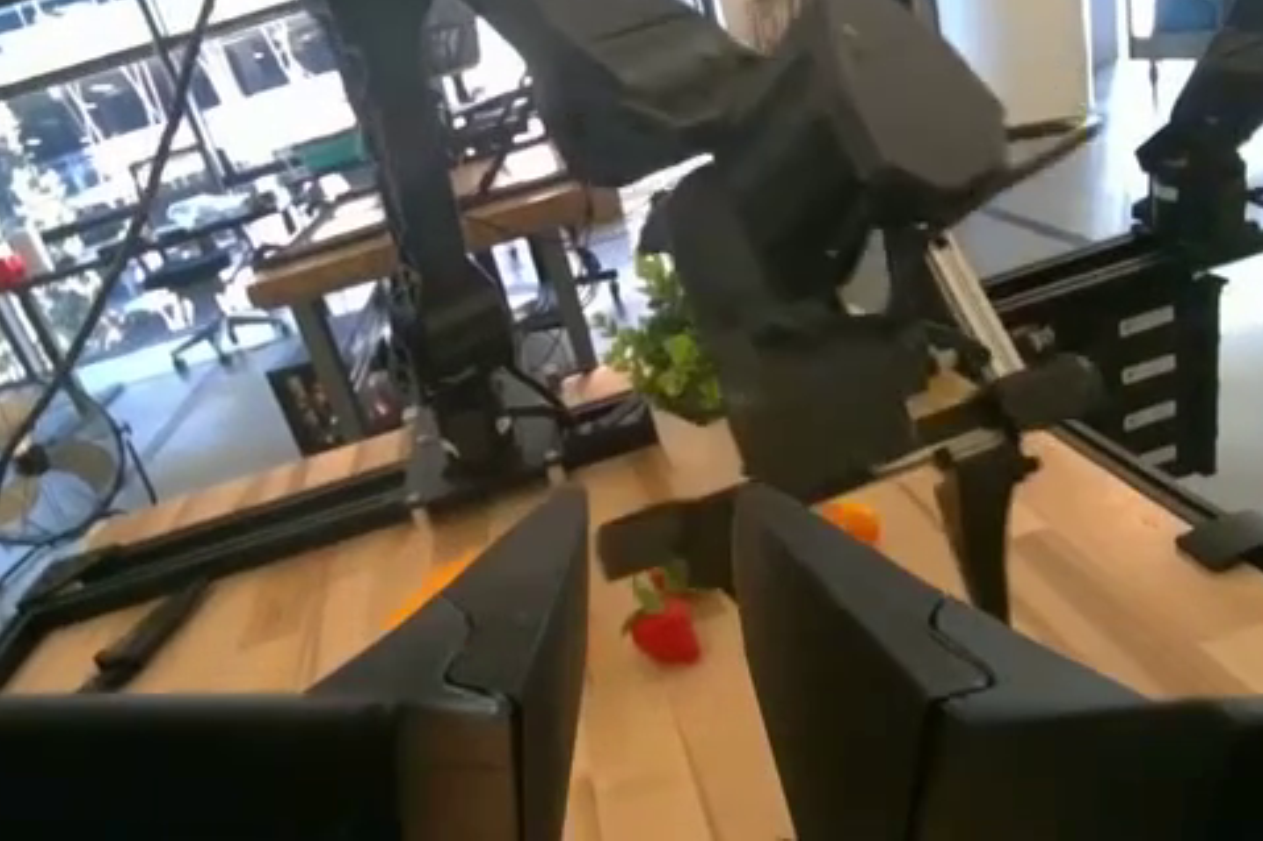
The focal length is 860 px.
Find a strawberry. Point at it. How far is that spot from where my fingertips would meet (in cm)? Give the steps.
Where the fingertips would meet: pixel (675, 524), depth ≈ 11.0 cm
Strawberry: pixel (663, 631), depth ≈ 42.8 cm
Forward = object depth - fingertip depth = 42.8 - 11.0 = 31.8 cm
Right of the fingertips ≈ 2.3 cm
Down from the fingertips ≈ 11.0 cm
Straight-line distance = √(forward² + right² + down²) = √(31.8² + 2.3² + 11.0²) = 33.7 cm
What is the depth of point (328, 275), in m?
1.784
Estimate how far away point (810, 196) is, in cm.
27.1
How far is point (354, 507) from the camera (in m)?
0.671
